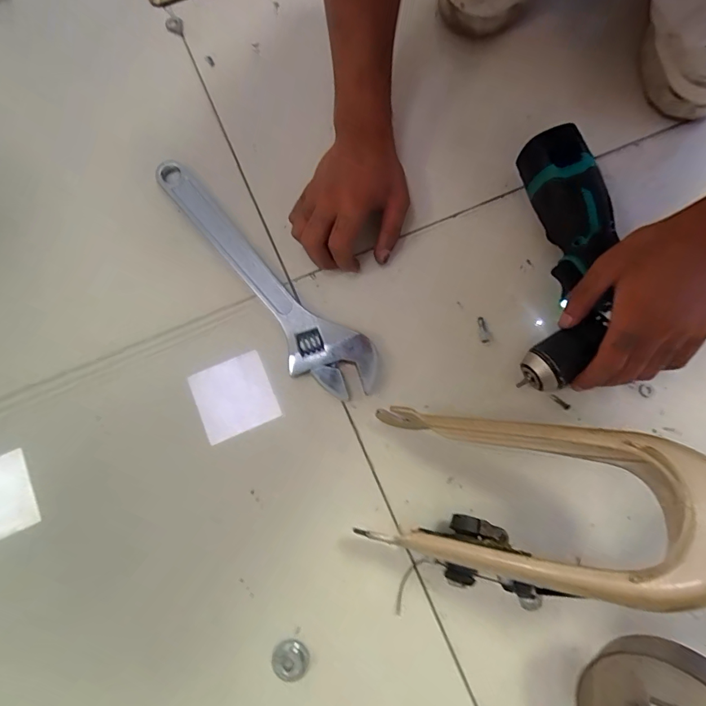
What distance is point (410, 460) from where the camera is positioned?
14.32 inches

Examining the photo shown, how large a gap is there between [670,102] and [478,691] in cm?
56.3

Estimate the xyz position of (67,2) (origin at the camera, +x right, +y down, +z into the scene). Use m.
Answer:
(-0.263, -0.323, 0.388)

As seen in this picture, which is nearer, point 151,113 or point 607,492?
point 607,492

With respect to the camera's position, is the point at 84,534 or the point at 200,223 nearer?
the point at 84,534

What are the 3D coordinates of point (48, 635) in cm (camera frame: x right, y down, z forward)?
(-24.1, 22.4, 33.3)

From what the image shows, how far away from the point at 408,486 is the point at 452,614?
10.3 centimetres

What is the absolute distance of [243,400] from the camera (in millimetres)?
373

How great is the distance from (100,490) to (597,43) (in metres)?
0.687

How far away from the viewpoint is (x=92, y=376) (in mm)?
375

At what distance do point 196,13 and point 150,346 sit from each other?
1.228 ft

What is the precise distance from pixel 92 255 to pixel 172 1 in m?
0.305

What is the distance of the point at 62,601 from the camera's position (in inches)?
13.28

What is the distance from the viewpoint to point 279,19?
47.1 cm

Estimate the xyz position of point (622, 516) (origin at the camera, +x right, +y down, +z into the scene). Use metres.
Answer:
(0.229, 0.139, 0.358)

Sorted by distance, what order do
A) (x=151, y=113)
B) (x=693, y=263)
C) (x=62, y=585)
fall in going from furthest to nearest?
1. (x=151, y=113)
2. (x=62, y=585)
3. (x=693, y=263)

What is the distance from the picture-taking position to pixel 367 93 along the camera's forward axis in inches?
14.50

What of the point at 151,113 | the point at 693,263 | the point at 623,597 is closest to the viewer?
the point at 623,597

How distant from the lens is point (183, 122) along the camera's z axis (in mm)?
532

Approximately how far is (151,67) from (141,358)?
35.6 centimetres

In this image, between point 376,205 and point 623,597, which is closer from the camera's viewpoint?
point 623,597

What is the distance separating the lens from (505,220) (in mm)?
413

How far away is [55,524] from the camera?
0.345 m
